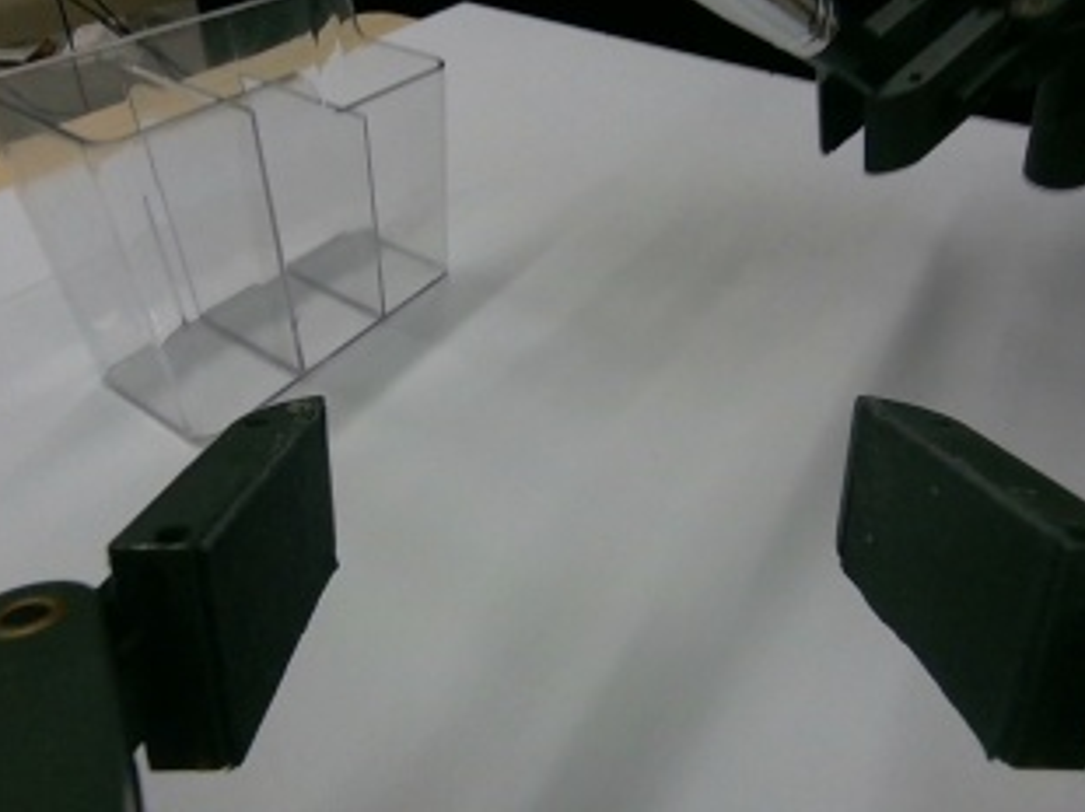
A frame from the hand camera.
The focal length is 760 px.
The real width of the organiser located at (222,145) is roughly 133 mm.
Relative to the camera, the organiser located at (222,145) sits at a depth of 198 mm.
